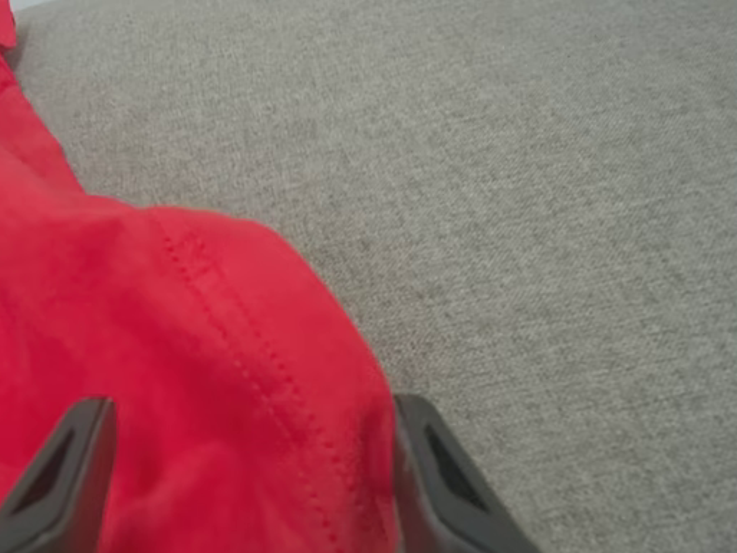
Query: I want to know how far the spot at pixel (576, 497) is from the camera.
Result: About 119 millimeters.
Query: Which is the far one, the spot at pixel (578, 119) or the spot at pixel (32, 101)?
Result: The spot at pixel (32, 101).
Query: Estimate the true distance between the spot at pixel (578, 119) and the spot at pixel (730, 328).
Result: About 69 millimeters.
